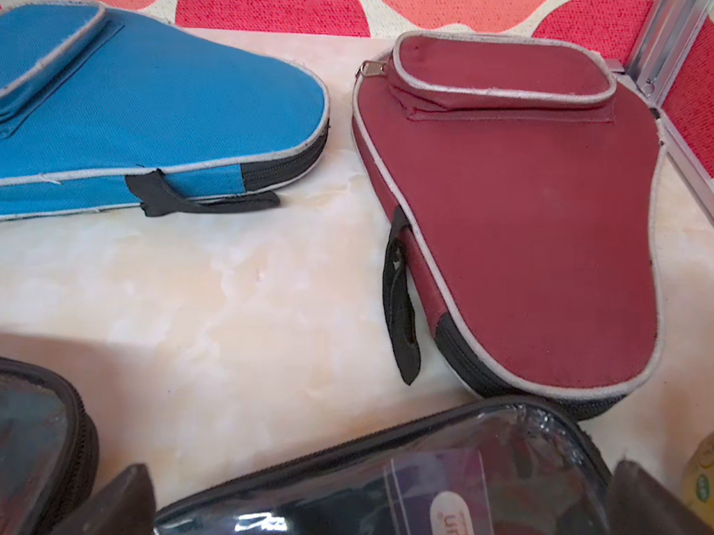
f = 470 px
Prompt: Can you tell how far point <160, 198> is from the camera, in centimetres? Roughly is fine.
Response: Roughly 25 cm from the viewpoint.

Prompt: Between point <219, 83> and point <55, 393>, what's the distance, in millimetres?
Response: Estimated: 184 mm.

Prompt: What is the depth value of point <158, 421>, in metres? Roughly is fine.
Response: Approximately 0.20 m.

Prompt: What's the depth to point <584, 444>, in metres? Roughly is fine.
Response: 0.15 m, roughly.

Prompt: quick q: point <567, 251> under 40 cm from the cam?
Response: yes

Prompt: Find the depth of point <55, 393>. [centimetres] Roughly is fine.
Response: The depth is 17 cm.

